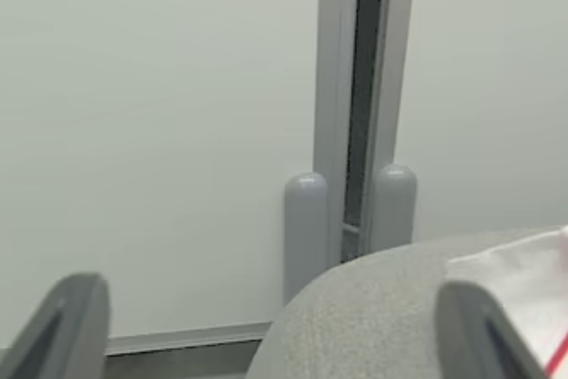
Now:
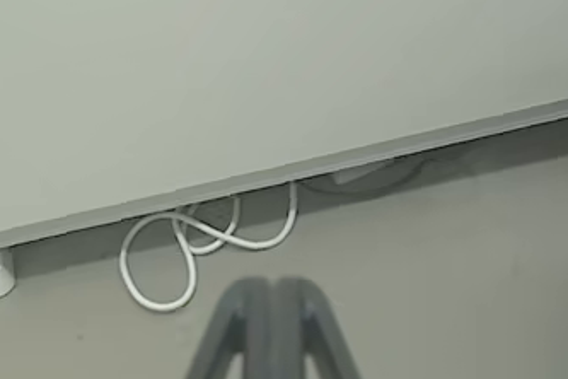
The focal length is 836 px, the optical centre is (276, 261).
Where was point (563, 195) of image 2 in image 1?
out of view
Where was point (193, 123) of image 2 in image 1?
out of view
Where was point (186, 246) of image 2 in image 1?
out of view
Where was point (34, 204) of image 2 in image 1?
out of view
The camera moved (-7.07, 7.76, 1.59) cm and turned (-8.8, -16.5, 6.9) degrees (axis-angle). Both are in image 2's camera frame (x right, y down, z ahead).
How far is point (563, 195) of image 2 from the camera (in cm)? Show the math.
Match in image 1: out of view, so can't triangulate
Estimated depth ≈ 79.4 cm
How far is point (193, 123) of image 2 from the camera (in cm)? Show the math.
Match in image 1: out of view, so can't triangulate
Estimated depth ≈ 77.9 cm
